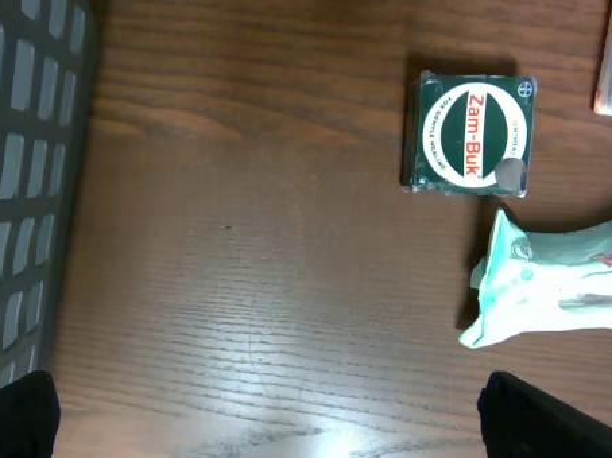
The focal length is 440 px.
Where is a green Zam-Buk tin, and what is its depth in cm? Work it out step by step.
Pixel: (469, 119)
Endpoints: (466, 192), (472, 75)
Apparent span = sqrt((472 - 466)^2 + (192 - 75)^2) = 117 px
Real span: about 6.2 cm
Depth = focal length * real span / apparent span = 440 * 6.2 / 117 = 23.3 cm
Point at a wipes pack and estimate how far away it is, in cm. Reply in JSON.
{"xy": [599, 276], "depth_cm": 22.4}
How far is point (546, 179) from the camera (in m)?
0.256
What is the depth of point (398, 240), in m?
0.266
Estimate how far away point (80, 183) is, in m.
0.275
